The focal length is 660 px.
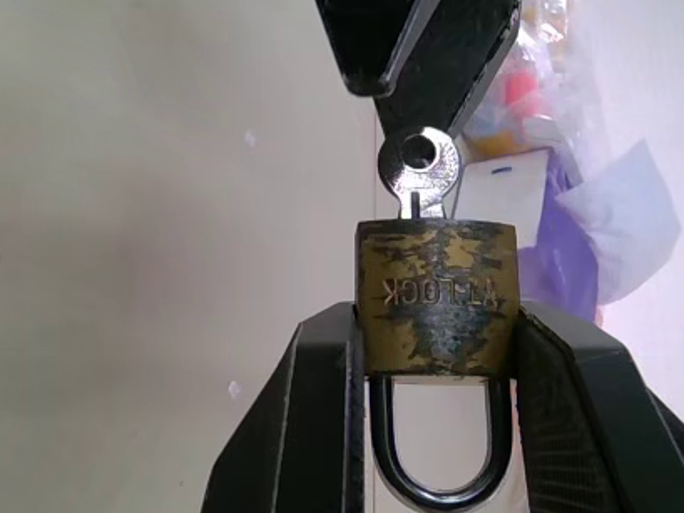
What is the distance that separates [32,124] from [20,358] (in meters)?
0.055

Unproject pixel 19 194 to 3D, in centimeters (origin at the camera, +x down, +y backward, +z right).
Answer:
(-1.4, -14.5, -7.2)

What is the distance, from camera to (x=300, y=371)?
7.7 cm

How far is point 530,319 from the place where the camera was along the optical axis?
90 mm

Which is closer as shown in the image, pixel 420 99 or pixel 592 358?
pixel 592 358

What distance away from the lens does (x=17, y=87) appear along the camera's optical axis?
151 mm

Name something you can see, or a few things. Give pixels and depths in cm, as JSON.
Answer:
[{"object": "brass padlock", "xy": [440, 298], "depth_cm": 9.5}, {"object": "key", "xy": [422, 162], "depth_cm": 10.7}]

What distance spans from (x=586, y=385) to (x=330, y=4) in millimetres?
59

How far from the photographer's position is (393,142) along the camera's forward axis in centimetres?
10.8

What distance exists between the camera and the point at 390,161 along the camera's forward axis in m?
0.107

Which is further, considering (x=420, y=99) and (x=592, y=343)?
(x=420, y=99)

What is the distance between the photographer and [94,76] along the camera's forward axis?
6.76 inches

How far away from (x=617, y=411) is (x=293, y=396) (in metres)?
0.034

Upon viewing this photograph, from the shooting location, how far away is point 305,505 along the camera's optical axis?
6.0 centimetres

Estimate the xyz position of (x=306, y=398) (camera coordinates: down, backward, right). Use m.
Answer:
(0.016, -0.072, -0.004)

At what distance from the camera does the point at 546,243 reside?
1.170 feet

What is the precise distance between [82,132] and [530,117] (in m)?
0.295

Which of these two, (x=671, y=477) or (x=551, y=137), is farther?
(x=551, y=137)
